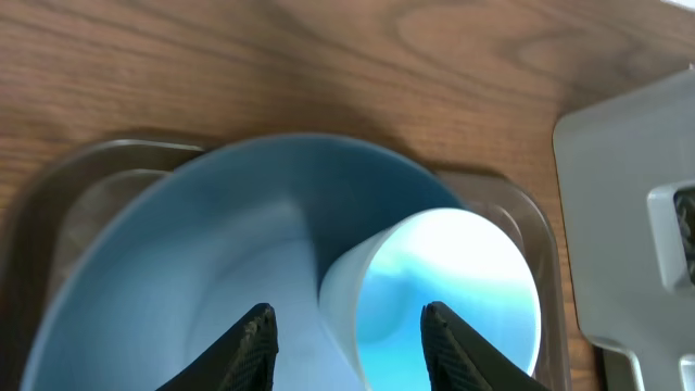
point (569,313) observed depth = 0.25 m
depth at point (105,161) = 0.17 m
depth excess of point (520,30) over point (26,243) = 0.14 m
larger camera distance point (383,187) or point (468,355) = point (383,187)
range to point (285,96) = 0.21 m
